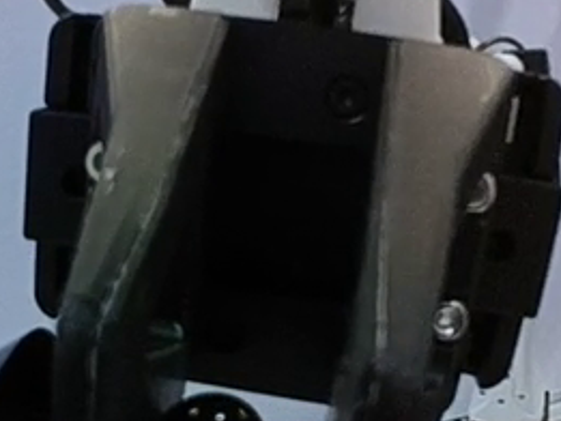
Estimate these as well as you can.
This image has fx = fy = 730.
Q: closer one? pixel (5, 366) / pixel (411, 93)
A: pixel (5, 366)
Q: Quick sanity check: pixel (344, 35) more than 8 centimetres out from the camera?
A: Yes
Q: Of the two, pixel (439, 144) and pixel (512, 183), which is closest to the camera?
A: Looks like pixel (439, 144).
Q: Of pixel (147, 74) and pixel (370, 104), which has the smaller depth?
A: That would be pixel (147, 74).
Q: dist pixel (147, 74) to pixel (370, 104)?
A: 3.9 centimetres or so.
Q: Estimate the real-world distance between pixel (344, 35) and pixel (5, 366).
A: That's roughly 7.5 centimetres.
